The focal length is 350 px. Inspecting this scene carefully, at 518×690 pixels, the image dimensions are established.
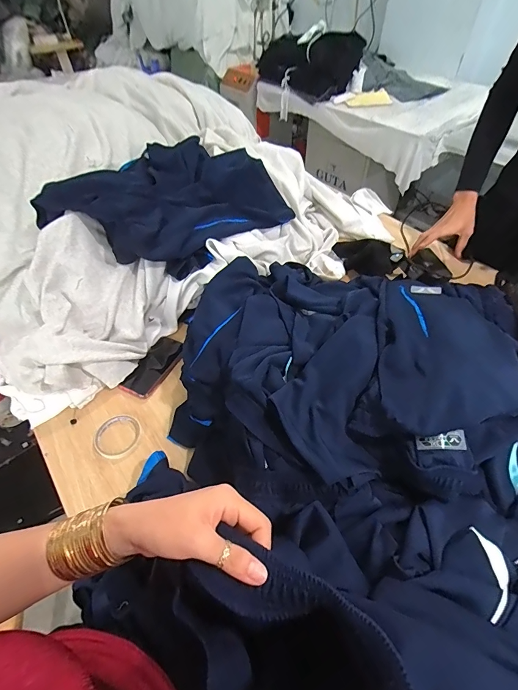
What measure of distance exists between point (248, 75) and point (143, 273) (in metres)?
2.258

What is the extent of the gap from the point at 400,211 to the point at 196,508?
282.2 centimetres

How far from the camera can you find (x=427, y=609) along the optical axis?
0.378 m

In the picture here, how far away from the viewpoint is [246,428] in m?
0.511

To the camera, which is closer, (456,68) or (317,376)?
(317,376)

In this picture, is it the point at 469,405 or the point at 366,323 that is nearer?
the point at 469,405

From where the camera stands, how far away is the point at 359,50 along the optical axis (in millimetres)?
1785

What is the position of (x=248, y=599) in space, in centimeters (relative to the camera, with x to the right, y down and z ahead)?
(-0.8, 19.4, 26.3)

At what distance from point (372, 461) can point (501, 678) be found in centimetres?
24.1

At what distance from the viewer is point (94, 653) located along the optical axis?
0.361 metres

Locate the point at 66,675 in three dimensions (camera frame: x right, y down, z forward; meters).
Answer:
(-0.108, 0.184, 0.193)

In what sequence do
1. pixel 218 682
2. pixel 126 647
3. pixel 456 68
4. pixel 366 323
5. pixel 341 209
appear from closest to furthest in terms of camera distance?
pixel 218 682 → pixel 126 647 → pixel 366 323 → pixel 341 209 → pixel 456 68

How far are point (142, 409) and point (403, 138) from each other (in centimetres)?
177.2

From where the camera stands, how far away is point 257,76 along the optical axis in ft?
7.294

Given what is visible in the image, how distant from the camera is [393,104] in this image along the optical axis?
1810mm

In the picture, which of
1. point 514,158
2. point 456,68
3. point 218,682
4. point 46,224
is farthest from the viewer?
point 456,68

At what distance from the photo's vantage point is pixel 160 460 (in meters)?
0.595

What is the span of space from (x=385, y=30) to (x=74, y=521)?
9.190 ft

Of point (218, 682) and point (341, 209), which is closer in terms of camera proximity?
point (218, 682)

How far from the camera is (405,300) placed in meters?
0.613

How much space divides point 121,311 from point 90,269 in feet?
0.365

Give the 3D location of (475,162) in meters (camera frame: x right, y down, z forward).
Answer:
(0.571, -0.481, 0.913)

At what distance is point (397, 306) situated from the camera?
0.595 metres
